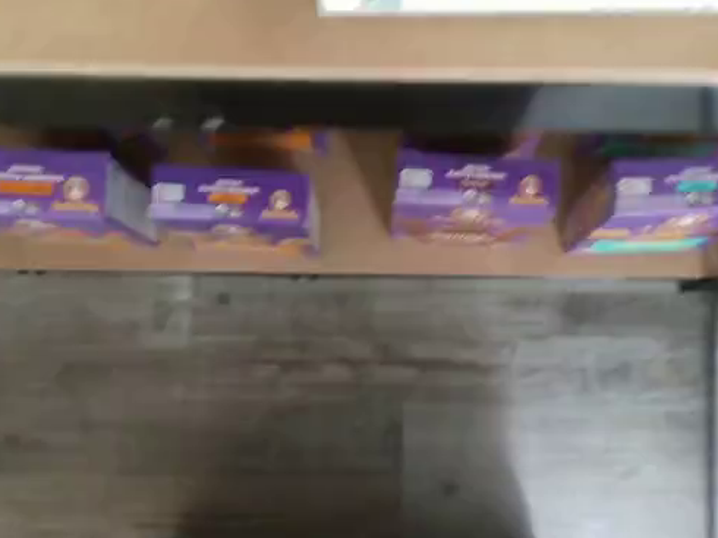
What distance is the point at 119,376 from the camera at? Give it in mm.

Its depth is about 1024 millimetres.

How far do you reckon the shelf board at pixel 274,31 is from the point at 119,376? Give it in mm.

Straight line: 790 millimetres.

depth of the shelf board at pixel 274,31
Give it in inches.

12 inches, roughly.

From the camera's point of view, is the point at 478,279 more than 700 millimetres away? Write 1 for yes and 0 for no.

1

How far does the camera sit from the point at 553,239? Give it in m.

I'd say 0.96 metres.

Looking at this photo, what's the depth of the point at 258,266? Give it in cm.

It's roughly 96 centimetres from the lens.

